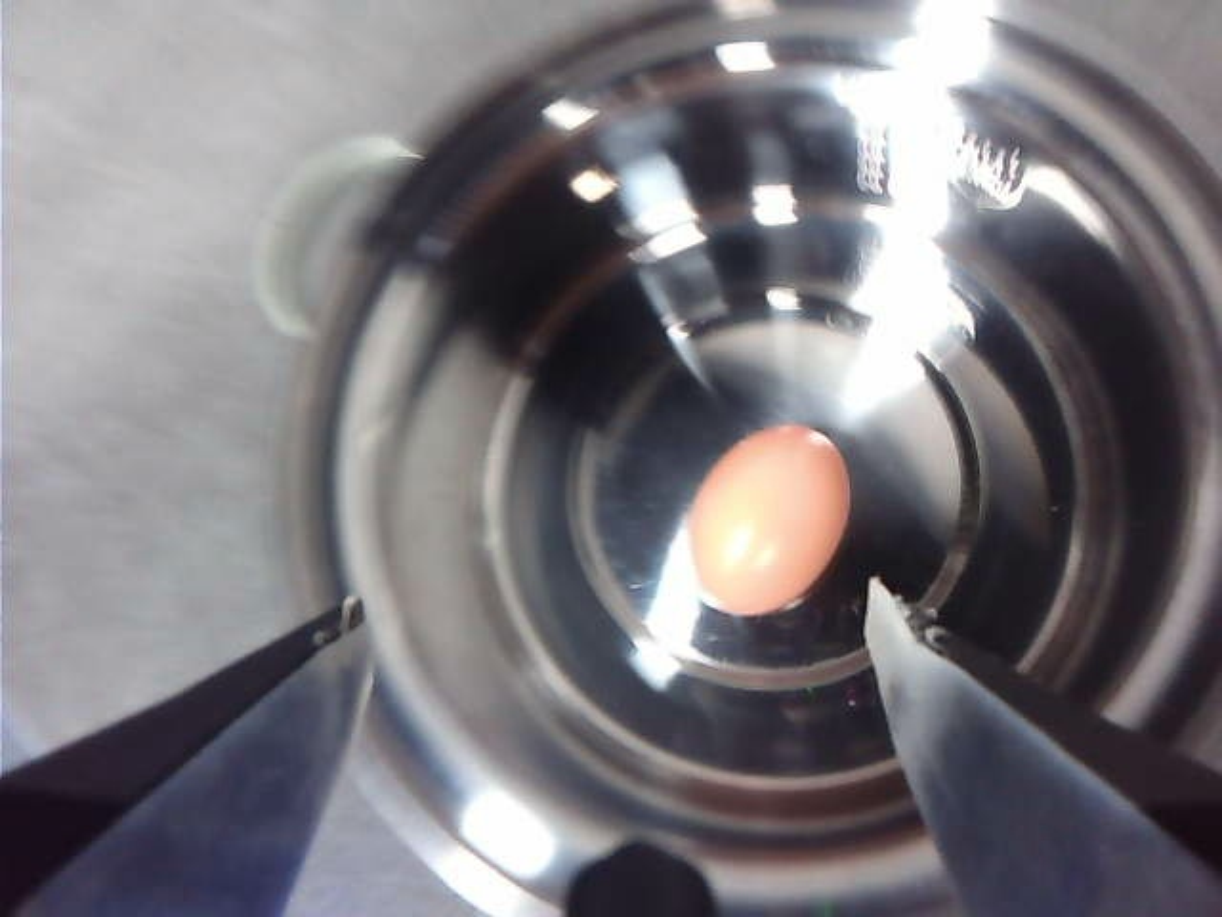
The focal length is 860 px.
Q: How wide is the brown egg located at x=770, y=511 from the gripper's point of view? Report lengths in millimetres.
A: 41 mm.
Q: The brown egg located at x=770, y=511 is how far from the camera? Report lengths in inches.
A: 9.2 in.
